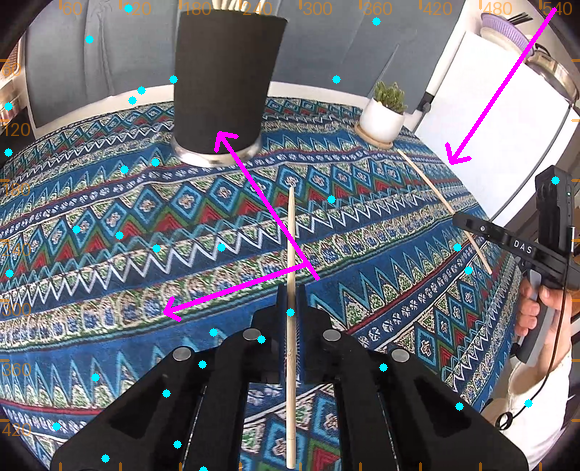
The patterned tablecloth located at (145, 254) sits 14.8 centimetres from the camera.
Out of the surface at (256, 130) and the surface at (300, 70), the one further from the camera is the surface at (300, 70).
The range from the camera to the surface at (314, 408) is 11.4 centimetres.
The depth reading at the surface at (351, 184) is 26.4 centimetres.
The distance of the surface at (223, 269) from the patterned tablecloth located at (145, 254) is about 6.4 centimetres.
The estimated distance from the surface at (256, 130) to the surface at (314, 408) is 26.7 centimetres.
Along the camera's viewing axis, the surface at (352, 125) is 39.0 centimetres out.
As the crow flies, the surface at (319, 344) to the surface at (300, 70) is 56.1 centimetres.
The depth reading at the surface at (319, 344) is 7.7 centimetres.
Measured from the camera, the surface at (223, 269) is 15.9 centimetres away.
